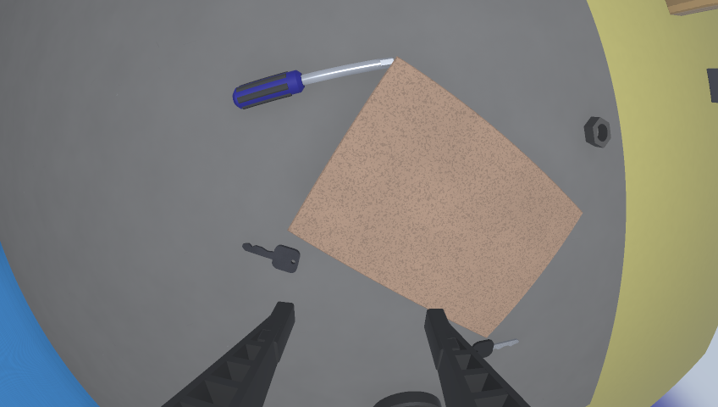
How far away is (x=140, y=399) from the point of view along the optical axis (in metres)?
0.323

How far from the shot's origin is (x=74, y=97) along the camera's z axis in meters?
0.200

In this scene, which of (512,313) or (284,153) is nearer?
(284,153)

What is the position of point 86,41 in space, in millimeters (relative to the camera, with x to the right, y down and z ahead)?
(-303, -181, 184)

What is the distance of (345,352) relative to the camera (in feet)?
0.886

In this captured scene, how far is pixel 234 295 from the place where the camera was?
10.01 inches

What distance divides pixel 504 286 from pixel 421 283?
6.4cm

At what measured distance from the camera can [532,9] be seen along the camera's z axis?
0.604 feet

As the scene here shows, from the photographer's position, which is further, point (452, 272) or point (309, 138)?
point (309, 138)

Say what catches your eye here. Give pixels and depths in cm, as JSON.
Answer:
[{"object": "screwdriver", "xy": [296, 82], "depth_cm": 18.9}, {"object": "nut", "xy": [602, 131], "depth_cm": 20.4}, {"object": "box", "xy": [436, 203], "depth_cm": 17.2}, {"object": "key", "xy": [278, 256], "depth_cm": 23.9}]

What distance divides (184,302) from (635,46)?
206.3 cm

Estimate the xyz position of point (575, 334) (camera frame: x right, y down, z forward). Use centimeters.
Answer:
(27.6, 16.7, 27.3)

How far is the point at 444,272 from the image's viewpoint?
0.184 metres

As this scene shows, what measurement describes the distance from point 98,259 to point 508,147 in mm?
432

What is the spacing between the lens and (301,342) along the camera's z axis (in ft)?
0.878

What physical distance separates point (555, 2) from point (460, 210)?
0.224m

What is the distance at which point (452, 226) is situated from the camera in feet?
0.576

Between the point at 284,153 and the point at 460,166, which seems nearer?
the point at 460,166
